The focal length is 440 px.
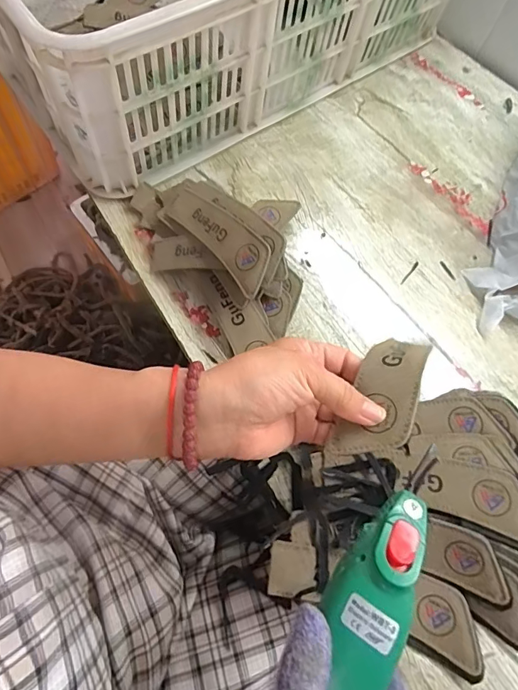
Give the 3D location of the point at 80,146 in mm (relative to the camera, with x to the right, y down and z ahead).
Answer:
(-192, -214, 430)

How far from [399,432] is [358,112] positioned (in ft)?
1.60

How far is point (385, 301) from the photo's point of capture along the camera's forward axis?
1.562 feet

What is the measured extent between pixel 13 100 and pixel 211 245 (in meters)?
0.86

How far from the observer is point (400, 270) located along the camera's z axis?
491 mm

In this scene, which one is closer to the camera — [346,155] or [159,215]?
[159,215]

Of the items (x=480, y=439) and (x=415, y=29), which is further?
(x=415, y=29)

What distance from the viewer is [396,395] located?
0.30 metres

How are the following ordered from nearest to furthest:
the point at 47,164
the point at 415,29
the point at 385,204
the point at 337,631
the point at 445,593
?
the point at 337,631 < the point at 445,593 < the point at 385,204 < the point at 415,29 < the point at 47,164

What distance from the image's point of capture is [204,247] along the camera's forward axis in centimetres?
42.2

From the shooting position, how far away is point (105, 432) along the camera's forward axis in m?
0.27

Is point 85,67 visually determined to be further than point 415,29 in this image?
No

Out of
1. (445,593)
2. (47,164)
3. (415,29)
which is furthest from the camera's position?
(47,164)

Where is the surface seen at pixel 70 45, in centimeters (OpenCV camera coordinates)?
(-14.7, -23.5, 30.1)

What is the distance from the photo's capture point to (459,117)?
1.962 feet

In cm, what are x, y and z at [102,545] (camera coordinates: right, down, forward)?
(-12.1, 15.0, 34.9)

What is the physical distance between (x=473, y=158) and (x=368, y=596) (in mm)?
544

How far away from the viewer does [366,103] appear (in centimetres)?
59.8

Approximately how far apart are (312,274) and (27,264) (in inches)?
35.32

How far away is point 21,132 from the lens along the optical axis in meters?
1.00

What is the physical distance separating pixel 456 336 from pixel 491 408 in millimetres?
93

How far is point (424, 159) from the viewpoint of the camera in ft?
1.85

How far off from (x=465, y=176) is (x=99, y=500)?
0.56 metres
